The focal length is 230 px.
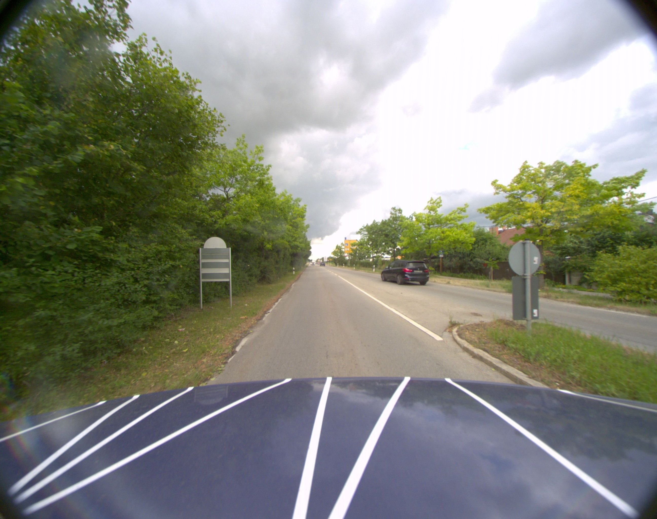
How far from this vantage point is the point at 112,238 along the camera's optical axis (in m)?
4.44

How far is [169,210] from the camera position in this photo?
22.0ft

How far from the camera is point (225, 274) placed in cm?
817

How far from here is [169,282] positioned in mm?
5606

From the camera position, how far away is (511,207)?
11317 mm

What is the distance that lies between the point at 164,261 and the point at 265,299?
19.4 ft

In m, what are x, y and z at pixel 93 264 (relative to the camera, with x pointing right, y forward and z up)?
(-3.57, 3.49, -0.04)

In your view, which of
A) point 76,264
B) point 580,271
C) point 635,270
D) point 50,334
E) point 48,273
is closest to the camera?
point 50,334

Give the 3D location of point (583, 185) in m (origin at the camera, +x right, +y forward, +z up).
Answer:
(9.79, 8.90, 2.96)

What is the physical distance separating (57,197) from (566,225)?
634 inches

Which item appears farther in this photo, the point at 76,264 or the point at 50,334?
the point at 76,264

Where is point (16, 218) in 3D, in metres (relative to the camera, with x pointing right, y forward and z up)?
(-3.43, 2.53, 0.48)

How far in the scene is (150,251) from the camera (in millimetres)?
5184

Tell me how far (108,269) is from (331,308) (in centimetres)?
623

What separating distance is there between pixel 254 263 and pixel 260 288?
2113 mm

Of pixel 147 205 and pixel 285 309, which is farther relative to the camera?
pixel 285 309

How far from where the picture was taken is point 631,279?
7546mm

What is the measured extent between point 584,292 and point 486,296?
25.3 ft

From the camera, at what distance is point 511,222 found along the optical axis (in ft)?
33.9

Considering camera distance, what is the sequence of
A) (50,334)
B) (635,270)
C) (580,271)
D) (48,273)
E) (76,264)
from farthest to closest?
(580,271) → (635,270) → (76,264) → (48,273) → (50,334)

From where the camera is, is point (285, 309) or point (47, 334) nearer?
point (47, 334)

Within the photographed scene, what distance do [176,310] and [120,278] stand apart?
4.16 meters

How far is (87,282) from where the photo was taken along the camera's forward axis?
3.44m
